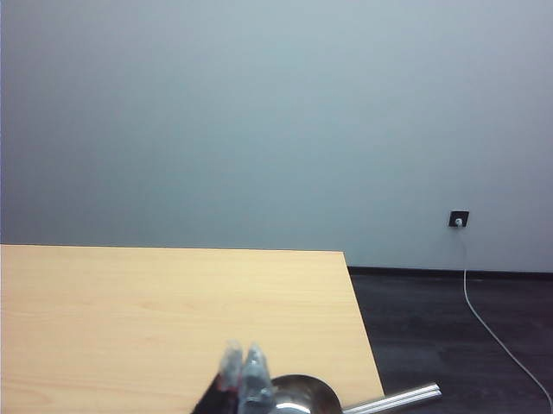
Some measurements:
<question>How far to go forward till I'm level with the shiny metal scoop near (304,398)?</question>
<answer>About 198 mm.</answer>
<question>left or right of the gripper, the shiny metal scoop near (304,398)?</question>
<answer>Right.</answer>
